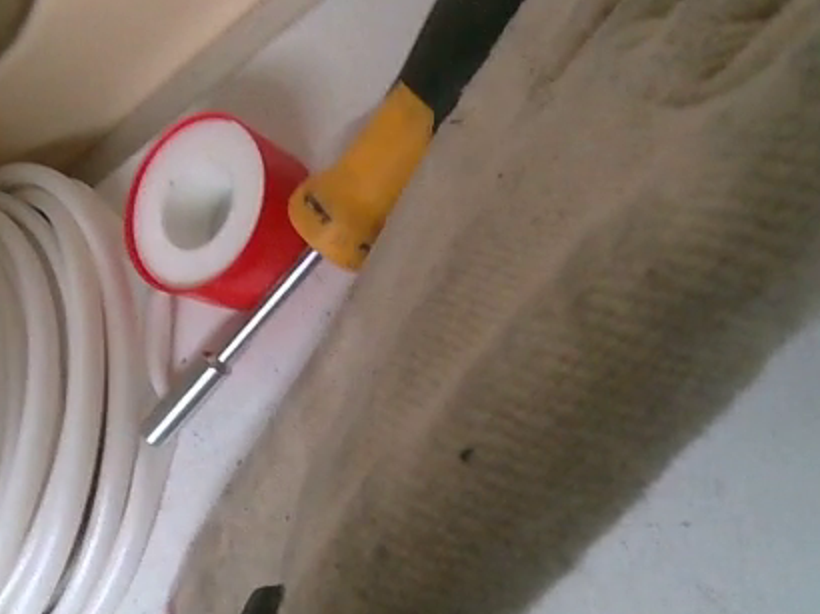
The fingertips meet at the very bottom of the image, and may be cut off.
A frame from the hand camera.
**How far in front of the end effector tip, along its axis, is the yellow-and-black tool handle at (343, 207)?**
0.108 metres

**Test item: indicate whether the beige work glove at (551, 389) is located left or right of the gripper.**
right

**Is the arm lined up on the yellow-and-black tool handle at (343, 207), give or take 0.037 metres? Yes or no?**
yes

